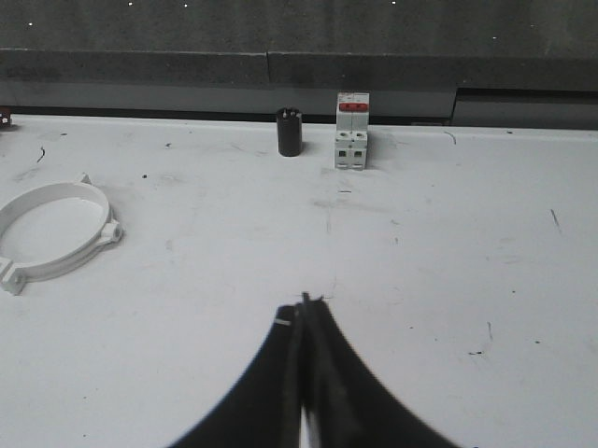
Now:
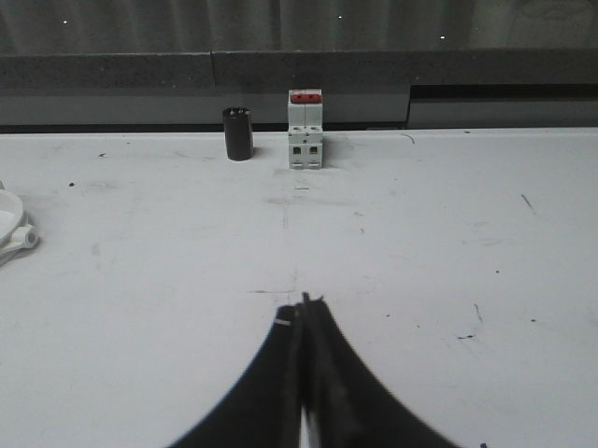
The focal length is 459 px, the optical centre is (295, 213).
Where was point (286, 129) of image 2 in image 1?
[333, 124]
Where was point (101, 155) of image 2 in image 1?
[167, 145]
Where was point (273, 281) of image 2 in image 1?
[315, 286]
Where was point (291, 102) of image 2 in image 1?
[339, 108]
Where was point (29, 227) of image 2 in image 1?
[115, 223]
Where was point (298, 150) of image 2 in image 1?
[344, 154]
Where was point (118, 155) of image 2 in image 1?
[182, 146]
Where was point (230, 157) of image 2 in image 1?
[281, 153]
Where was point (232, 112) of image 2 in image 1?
[284, 114]
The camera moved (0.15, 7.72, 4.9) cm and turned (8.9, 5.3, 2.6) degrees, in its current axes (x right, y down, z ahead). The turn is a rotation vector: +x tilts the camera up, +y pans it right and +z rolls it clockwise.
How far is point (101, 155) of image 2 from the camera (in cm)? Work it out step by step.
Same point in image 1: (167, 145)
Lens distortion: small
With the camera's turn undone = (167, 145) rotated by (-8.9, -5.3, -2.6) degrees = (120, 223)
Shift in y = 223 − 155 = 68 px
Pixels from centre = 223 − 213 = 10 px
Depth = (focal length × move down − pixels from centre × move ahead) / shift = (459 × 7.72 − 10 × 4.9) / 68 = (3543.48 − 49) / 68 = 3494.48 / 68 = 51.4 cm
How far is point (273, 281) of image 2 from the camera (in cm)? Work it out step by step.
Same point in image 1: (315, 286)
Lens distortion: small
With the camera's turn undone = (315, 286) rotated by (-8.9, -5.3, -2.6) degrees = (277, 362)
Shift in y = 362 − 281 = 81 px
Pixels from centre = 362 − 213 = 149 px
Depth = (focal length × move down − pixels from centre × move ahead) / shift = (459 × 7.72 − 149 × 4.9) / 81 = (3543.48 − 730.1) / 81 = 2813.38 / 81 = 34.7 cm
